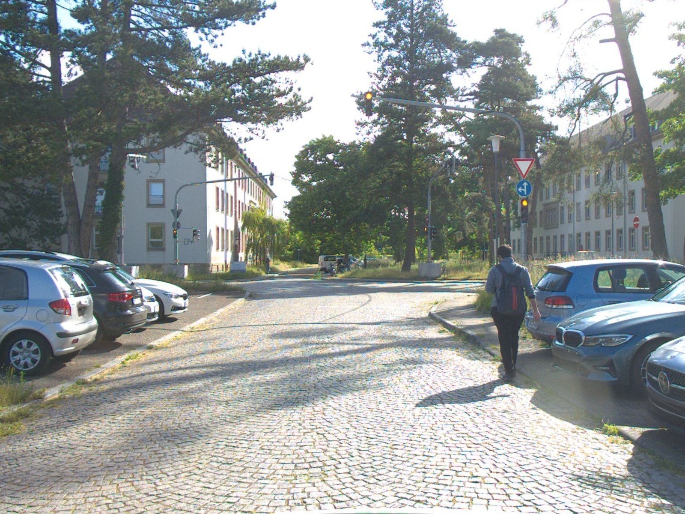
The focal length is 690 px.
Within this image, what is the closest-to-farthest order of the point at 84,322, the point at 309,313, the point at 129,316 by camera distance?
the point at 84,322 < the point at 129,316 < the point at 309,313

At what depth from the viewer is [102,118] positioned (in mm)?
29265

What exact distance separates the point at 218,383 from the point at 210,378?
46cm

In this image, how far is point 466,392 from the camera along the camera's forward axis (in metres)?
8.00

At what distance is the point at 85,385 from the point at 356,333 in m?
6.09

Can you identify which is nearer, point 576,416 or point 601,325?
point 576,416

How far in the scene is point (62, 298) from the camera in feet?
31.4

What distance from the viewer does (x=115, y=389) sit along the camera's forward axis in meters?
8.59

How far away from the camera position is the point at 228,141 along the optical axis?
27.4 meters

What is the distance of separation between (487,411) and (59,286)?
6.11 metres

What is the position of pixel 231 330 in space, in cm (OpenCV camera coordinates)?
(-244, 153, 1534)

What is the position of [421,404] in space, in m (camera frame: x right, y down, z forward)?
(0.84, 1.48, 7.30)

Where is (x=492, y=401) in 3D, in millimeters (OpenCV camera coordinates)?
(1636, 1500, 7472)

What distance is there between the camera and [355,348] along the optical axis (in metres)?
11.7

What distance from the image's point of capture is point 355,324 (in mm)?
16185

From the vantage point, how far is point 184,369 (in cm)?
974

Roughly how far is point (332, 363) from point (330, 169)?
57.4 m

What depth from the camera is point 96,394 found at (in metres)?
8.13

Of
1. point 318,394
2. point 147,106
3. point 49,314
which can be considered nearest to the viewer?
point 318,394

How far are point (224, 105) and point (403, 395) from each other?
21.6 m

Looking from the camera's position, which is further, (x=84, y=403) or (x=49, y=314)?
(x=49, y=314)

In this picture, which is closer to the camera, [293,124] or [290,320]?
[290,320]

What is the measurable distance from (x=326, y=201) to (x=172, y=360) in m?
59.1
